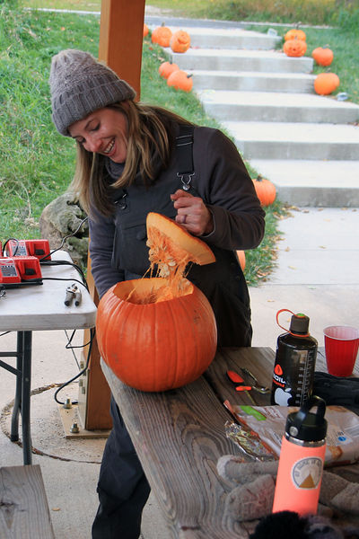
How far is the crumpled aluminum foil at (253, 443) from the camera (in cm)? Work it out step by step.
Opposite edges: (227, 420), (271, 461)
Real span: about 13.6 cm
Span in pixels = sqrt((271 - 227)^2 + (461 - 420)^2) = 60 px
Focal length: about 540 px
Depth = focal length * real span / span in pixels = 540 * 13.6 / 60 = 122.4 cm
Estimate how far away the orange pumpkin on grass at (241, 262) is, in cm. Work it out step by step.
Opposite edges: (237, 250), (243, 271)
Real span: about 19.4 cm
Span in pixels = sqrt((243 - 237)^2 + (271 - 250)^2) = 22 px
Depth = focal length * real span / span in pixels = 540 * 19.4 / 22 = 476.2 cm
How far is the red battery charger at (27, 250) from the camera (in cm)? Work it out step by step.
Opposite edges: (6, 246), (49, 250)
Real span: about 19.2 cm
Span in pixels = sqrt((49 - 6)^2 + (250 - 246)^2) = 43 px
Depth = focal length * real span / span in pixels = 540 * 19.2 / 43 = 241.1 cm
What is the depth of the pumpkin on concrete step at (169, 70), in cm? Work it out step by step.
Opposite edges: (160, 75), (176, 64)
Real span: about 33.5 cm
Span in pixels = sqrt((176 - 160)^2 + (75 - 64)^2) = 19 px
Depth = focal length * real span / span in pixels = 540 * 33.5 / 19 = 952.1 cm
